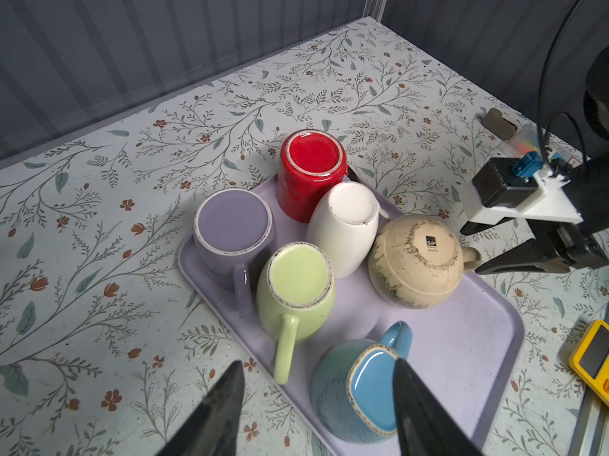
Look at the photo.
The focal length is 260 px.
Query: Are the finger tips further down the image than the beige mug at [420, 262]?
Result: yes
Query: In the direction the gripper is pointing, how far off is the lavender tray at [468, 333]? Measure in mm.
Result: 168mm
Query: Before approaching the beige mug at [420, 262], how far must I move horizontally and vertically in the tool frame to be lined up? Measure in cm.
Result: right 10.6cm, down 5.6cm
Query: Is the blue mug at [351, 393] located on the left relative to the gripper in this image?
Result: no
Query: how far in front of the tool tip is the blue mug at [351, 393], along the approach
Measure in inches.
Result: 2.1in
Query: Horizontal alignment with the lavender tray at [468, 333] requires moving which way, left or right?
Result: right
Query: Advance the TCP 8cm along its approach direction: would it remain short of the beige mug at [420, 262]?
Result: yes
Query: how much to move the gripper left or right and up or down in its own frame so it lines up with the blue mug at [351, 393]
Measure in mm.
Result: right 26mm, down 93mm
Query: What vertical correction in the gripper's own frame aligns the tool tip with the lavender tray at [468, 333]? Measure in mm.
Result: down 166mm
